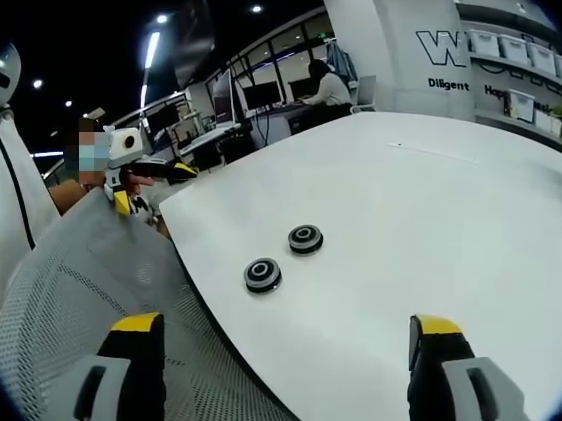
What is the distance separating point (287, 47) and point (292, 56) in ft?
0.808

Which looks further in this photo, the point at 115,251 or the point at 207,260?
the point at 207,260

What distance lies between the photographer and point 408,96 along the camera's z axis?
1045 mm

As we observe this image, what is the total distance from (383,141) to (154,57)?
3.930 m

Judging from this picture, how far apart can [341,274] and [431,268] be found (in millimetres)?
106

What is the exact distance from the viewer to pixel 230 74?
723mm

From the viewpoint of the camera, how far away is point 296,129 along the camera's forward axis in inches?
87.83

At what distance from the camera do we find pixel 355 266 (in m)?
0.225

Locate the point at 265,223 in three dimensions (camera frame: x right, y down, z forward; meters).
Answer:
(-0.026, 0.021, 0.349)

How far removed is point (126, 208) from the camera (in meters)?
0.237

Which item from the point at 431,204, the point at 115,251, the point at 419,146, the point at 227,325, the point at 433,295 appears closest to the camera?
the point at 433,295

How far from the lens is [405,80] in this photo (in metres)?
1.853

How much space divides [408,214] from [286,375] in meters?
0.261

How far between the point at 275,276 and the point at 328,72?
248.0 cm

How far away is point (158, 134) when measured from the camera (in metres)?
3.303

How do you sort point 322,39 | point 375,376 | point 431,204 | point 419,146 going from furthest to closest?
point 322,39
point 419,146
point 431,204
point 375,376

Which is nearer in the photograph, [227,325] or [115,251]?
[227,325]

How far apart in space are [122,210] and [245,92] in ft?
9.107

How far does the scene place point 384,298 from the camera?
17.8cm

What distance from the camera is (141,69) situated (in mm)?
2761

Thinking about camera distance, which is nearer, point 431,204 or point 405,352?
point 405,352

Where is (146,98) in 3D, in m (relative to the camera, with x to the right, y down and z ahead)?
(-3.278, -2.794, 3.896)

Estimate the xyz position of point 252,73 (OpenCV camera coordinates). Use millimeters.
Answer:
(-649, -3180, 4140)
